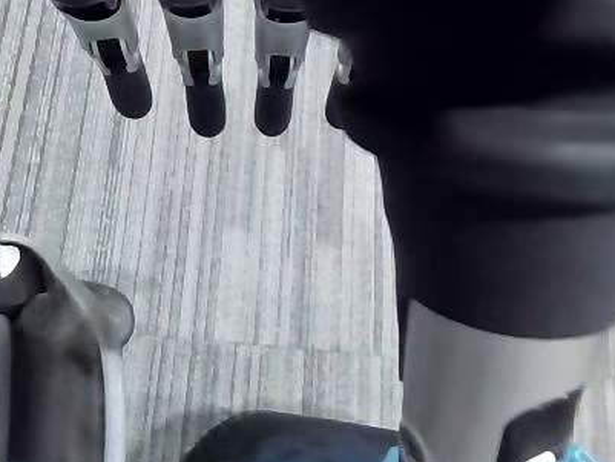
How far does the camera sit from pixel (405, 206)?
0.064m
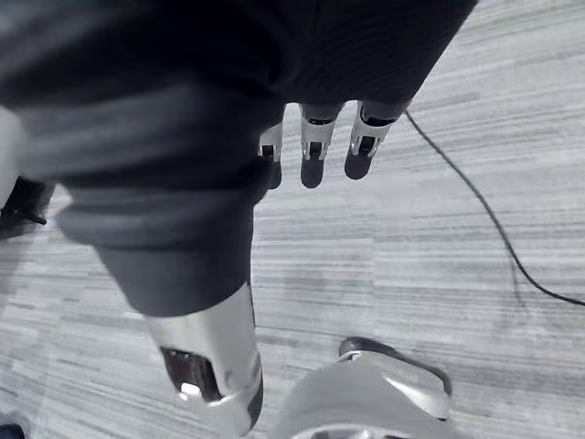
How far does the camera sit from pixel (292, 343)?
0.597m
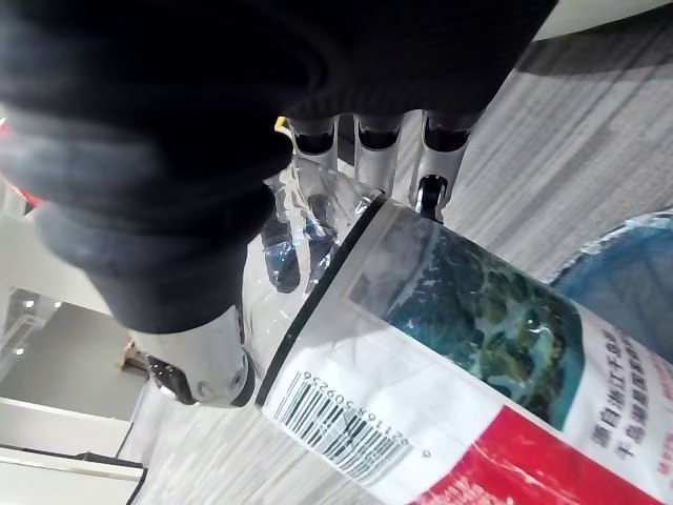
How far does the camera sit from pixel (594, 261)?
0.233m
